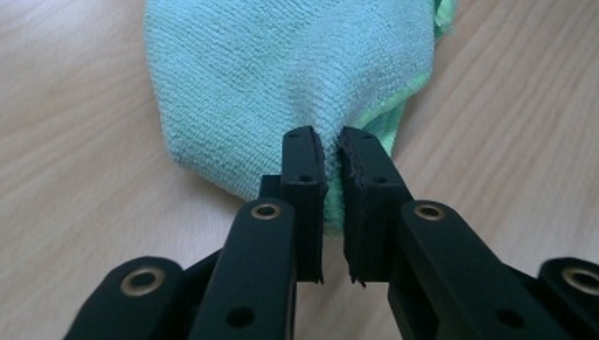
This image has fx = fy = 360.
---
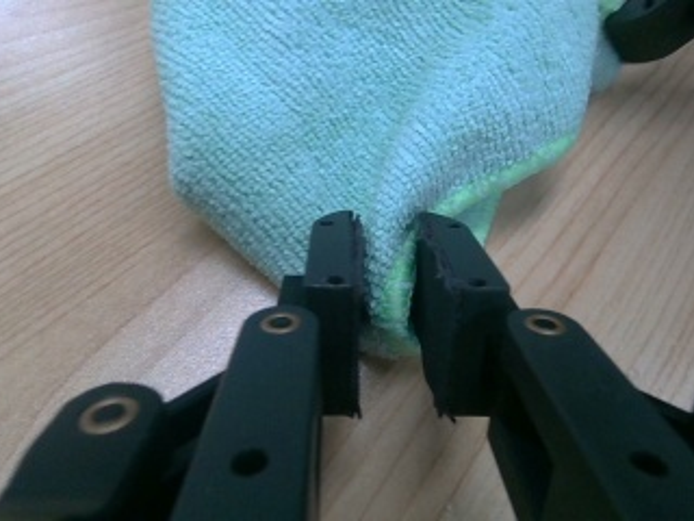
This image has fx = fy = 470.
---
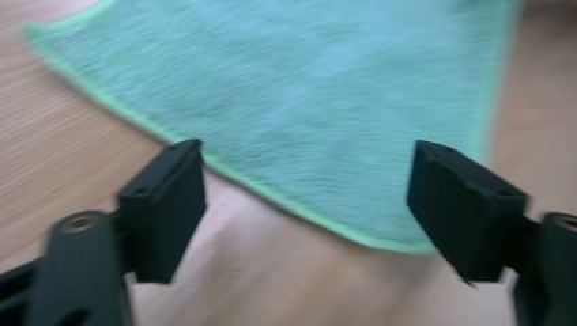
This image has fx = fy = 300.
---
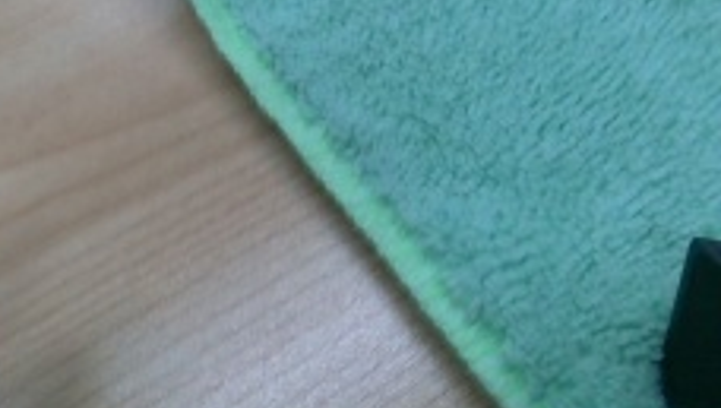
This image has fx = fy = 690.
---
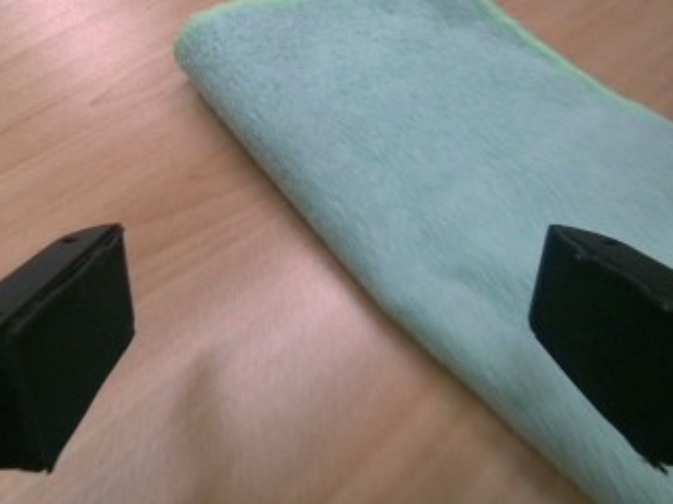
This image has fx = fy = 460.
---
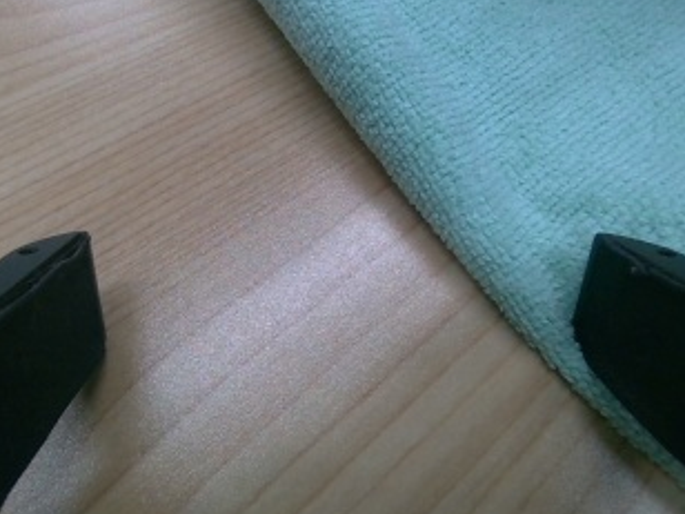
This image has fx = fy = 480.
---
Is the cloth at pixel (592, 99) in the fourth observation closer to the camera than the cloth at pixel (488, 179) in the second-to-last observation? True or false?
true
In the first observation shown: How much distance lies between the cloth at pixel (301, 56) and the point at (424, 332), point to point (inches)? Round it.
about 4 inches
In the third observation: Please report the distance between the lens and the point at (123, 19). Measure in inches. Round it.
about 7 inches
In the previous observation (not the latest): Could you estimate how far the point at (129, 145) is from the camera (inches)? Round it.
about 6 inches
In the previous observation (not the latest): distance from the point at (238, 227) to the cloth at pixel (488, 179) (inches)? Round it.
about 3 inches
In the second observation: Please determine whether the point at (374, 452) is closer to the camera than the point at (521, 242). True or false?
true
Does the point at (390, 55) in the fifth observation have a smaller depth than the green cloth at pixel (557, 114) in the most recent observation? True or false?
false
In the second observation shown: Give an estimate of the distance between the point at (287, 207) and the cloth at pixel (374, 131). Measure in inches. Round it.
about 1 inch
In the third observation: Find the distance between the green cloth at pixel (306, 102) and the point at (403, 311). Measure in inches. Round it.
about 5 inches
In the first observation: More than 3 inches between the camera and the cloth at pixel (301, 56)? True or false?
true
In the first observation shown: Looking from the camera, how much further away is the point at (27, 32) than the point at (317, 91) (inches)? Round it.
about 2 inches
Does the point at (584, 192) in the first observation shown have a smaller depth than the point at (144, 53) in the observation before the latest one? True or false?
true
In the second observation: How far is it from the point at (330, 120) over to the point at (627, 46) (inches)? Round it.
about 4 inches
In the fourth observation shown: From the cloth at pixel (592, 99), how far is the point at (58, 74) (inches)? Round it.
about 4 inches
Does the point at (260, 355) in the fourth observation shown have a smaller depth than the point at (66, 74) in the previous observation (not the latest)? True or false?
true
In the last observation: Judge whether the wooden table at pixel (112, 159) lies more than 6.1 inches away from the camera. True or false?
false
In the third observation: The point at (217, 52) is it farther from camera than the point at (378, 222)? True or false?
true
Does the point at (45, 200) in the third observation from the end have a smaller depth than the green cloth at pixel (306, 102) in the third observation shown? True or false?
true
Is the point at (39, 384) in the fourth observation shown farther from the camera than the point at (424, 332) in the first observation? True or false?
true
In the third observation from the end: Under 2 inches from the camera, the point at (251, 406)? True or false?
false
